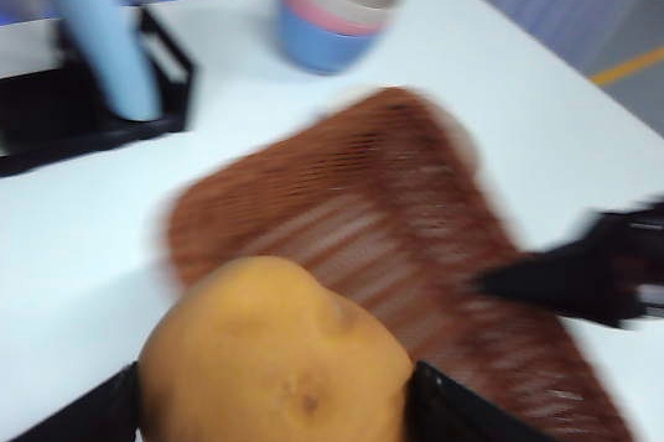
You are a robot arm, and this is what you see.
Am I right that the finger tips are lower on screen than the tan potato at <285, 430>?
No.
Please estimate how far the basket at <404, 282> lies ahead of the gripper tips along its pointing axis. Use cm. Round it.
Looks like 28 cm.
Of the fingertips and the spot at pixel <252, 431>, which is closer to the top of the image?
The fingertips are nearer the top of the image than the spot at pixel <252, 431>.
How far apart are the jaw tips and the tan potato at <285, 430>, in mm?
The gap is 28 mm.
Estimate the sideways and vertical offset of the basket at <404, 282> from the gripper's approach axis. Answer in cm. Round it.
Move the gripper 10 cm right and 9 cm down.
